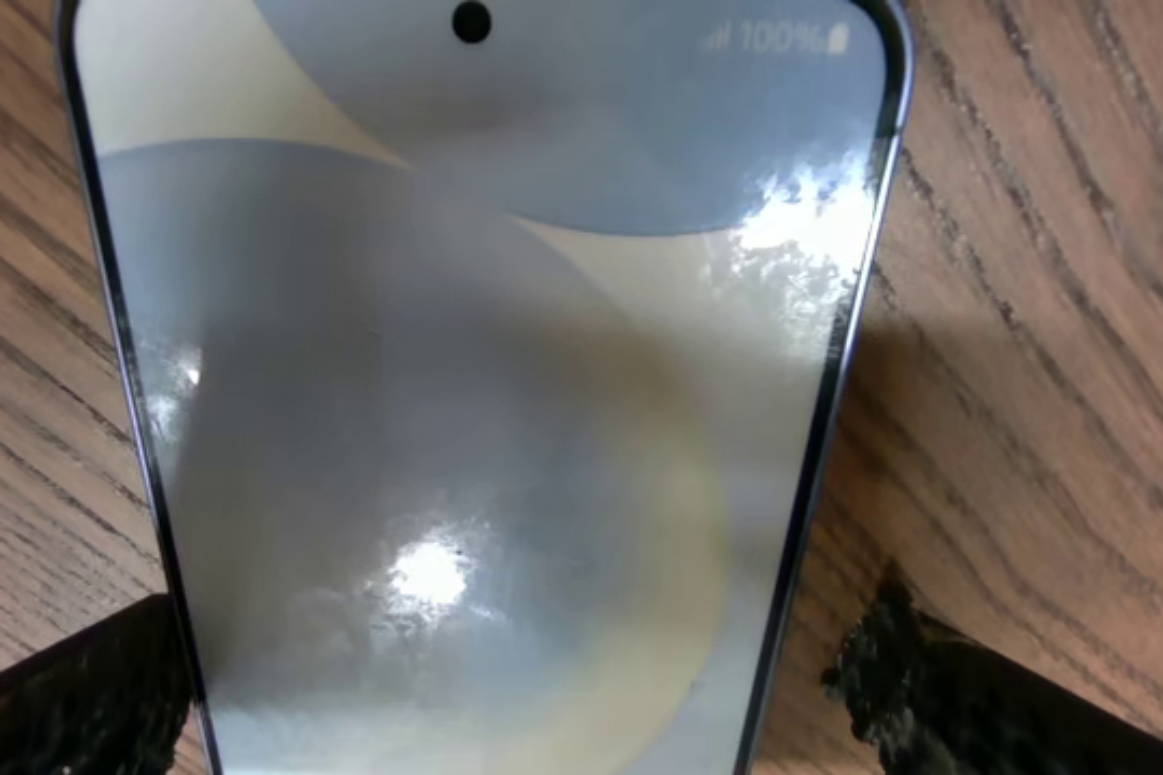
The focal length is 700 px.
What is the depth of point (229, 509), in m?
0.08
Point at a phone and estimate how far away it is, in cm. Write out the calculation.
Location: (472, 388)
Edge pixels: (128, 387), (841, 387)
Size in the image = 841 - 128 = 713 px
True size ≈ 7.4 cm
Depth = focal length * true size / size in the image = 700 * 7.4 / 713 = 7.3 cm
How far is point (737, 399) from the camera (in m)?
0.07
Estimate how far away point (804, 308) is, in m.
0.07
